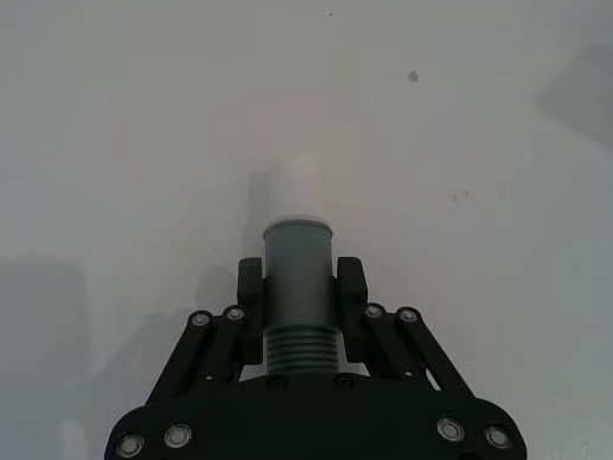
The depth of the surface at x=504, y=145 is 22.5 cm.
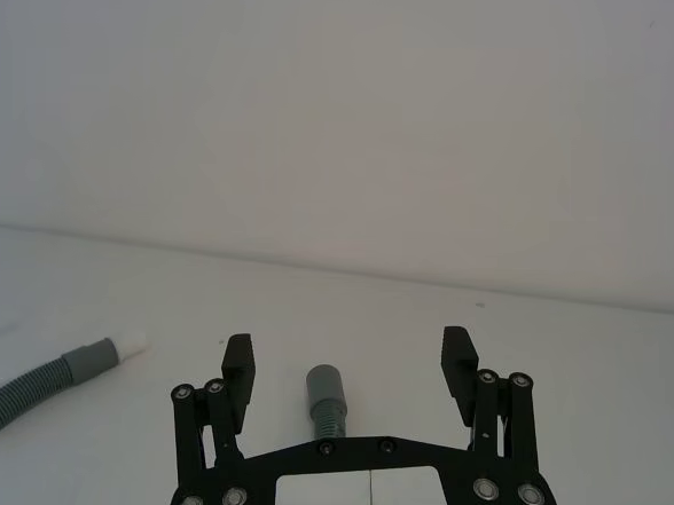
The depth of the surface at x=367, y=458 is 11.3 cm.
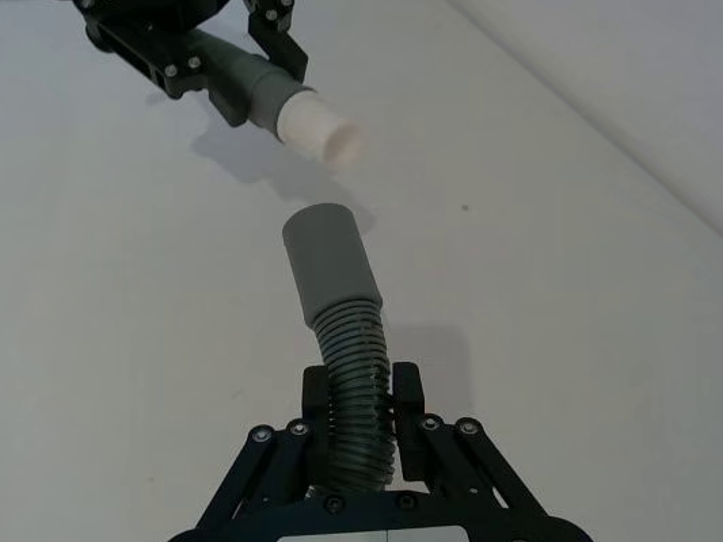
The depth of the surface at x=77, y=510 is 23.4 cm.
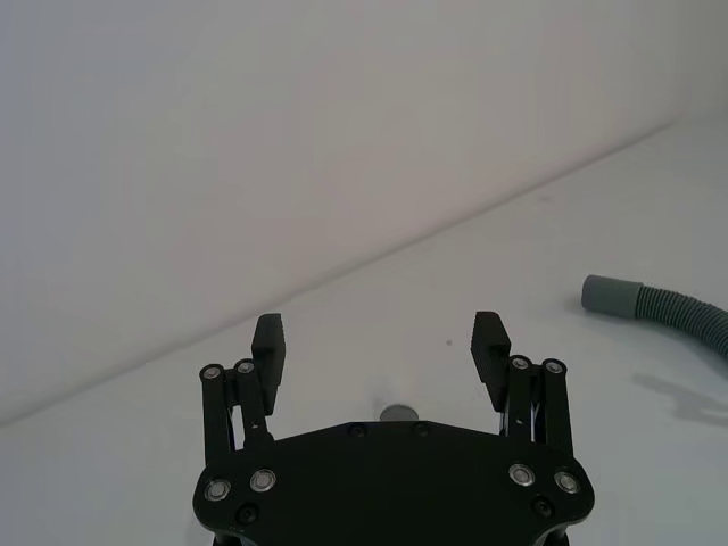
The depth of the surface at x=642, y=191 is 53.0 cm.
